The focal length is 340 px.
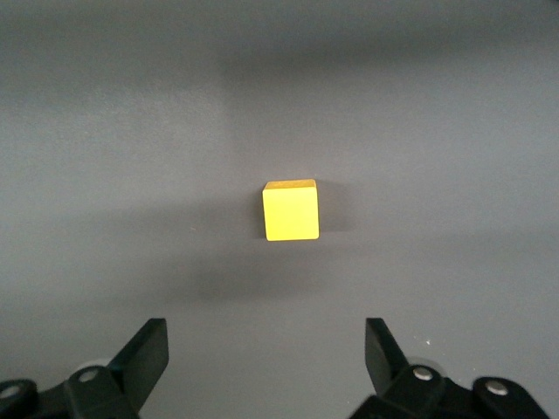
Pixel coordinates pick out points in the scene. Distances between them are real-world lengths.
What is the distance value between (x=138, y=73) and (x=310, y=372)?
38.8 cm

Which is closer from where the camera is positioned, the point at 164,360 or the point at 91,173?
the point at 164,360

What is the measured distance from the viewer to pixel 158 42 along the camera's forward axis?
0.331 m

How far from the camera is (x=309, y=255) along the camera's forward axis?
1.230 feet

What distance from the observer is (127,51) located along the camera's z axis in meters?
0.334

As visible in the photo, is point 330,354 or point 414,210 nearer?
point 414,210

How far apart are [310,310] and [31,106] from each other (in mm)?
375

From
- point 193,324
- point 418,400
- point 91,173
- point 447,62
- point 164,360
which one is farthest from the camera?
point 193,324

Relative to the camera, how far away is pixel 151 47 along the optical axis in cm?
33.2

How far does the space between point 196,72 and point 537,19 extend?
1.064 ft

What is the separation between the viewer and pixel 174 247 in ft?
1.249

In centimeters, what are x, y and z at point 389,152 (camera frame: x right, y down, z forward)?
(11.0, -6.0, 34.5)

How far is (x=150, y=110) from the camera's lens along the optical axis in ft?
1.137

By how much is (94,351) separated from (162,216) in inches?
8.01

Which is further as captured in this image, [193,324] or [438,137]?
[193,324]

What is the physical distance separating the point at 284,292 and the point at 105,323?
223 mm

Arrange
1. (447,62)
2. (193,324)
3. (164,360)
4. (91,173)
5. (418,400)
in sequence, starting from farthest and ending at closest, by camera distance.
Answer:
(193,324) → (91,173) → (447,62) → (164,360) → (418,400)

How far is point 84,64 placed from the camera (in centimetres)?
33.9

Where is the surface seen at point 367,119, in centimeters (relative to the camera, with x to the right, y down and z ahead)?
(8.6, -9.2, 33.8)

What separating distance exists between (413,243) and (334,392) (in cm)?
21.1

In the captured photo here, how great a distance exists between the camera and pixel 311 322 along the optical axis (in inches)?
15.54

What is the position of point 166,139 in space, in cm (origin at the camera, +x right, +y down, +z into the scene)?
(-12.1, -7.5, 35.3)

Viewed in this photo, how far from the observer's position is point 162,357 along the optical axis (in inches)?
5.80
